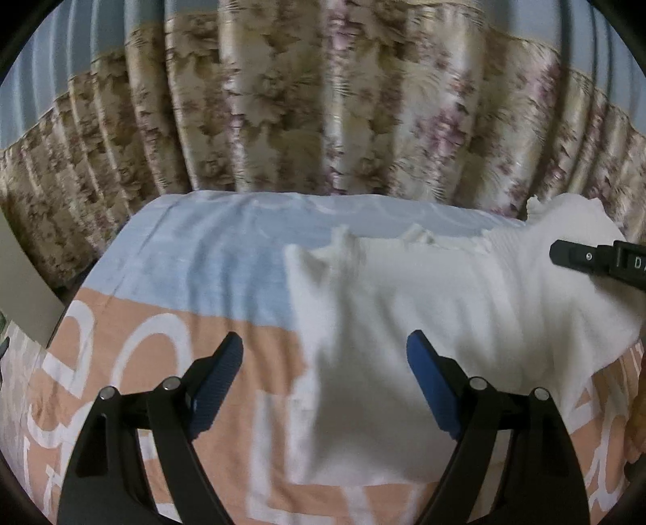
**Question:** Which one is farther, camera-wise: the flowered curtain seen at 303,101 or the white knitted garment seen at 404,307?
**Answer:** The flowered curtain

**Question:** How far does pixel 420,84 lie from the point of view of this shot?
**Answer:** 396 millimeters

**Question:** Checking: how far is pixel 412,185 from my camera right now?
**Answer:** 555 millimeters

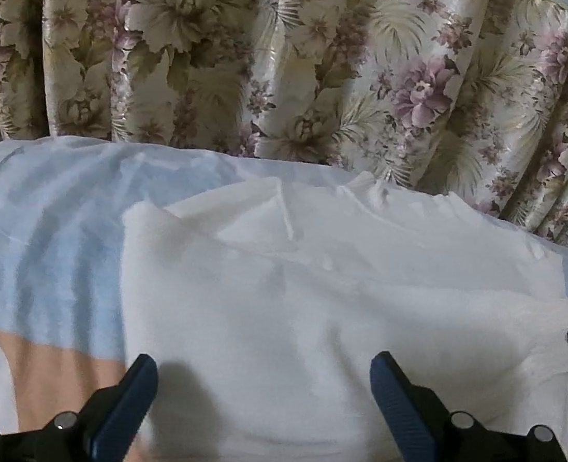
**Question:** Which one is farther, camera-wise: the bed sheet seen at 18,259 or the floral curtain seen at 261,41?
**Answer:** The floral curtain

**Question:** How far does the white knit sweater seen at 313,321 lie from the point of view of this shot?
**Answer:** 149 millimeters

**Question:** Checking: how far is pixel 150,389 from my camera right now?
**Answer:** 94 millimeters

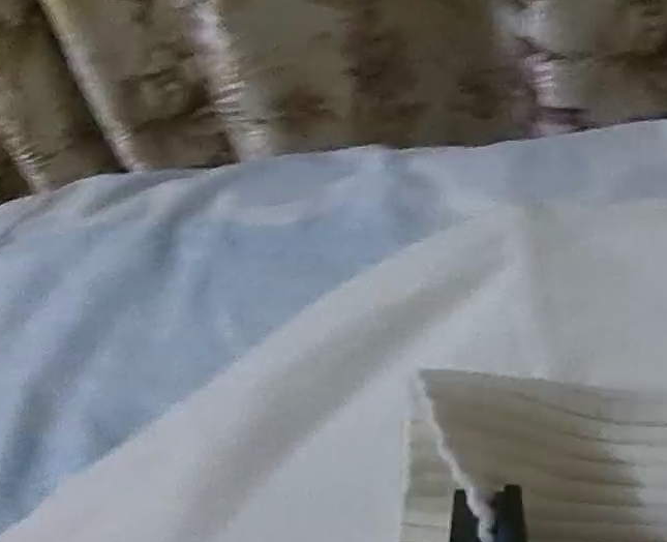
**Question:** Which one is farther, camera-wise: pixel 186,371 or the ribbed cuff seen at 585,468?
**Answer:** Pixel 186,371

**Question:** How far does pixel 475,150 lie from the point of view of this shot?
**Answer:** 251 millimeters

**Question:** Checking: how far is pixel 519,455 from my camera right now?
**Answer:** 127 millimeters

